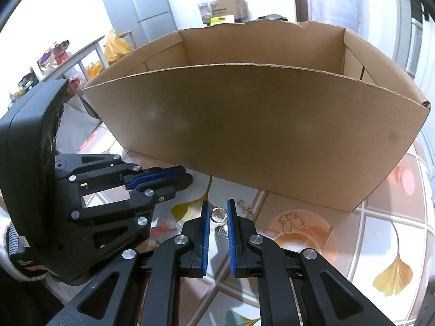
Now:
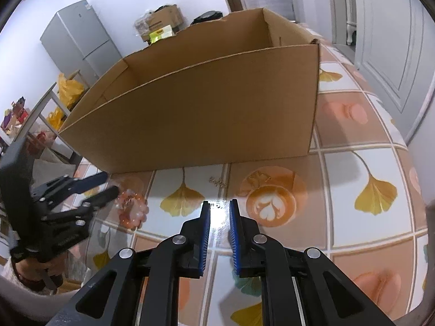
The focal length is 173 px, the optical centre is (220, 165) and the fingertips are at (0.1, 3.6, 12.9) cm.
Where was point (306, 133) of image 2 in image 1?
[365, 190]
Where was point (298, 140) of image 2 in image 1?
[351, 194]
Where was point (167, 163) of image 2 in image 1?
[194, 163]
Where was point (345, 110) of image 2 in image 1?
[397, 173]
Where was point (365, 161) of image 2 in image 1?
[399, 238]
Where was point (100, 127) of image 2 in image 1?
[132, 96]
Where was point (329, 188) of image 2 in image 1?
[358, 256]
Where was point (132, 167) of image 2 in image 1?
[153, 152]
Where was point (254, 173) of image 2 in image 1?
[290, 213]
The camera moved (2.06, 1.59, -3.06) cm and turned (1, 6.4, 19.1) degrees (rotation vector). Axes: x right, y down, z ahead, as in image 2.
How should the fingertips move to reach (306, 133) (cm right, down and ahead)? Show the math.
Match in image 1: (365, 190)
Lens distortion: too large to triangulate
Estimated depth ~ 13.2 cm
Right of the camera ~ 7.2 cm
Down from the camera ~ -2.7 cm
Offset = (right, down, depth) - fingertips = (7.2, -2.7, 13.2) - (0.1, 3.6, 12.9) = (7.1, -6.3, 0.3) cm
Would the fingertips close on that exact spot? no
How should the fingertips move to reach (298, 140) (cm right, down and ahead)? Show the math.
Match in image 1: (351, 194)
Lens distortion: too large to triangulate
Estimated depth ~ 14.1 cm
Right of the camera ~ 6.8 cm
Down from the camera ~ -2.1 cm
Offset = (right, down, depth) - fingertips = (6.8, -2.1, 14.1) - (0.1, 3.6, 12.9) = (6.7, -5.7, 1.2) cm
Would the fingertips close on that exact spot? no
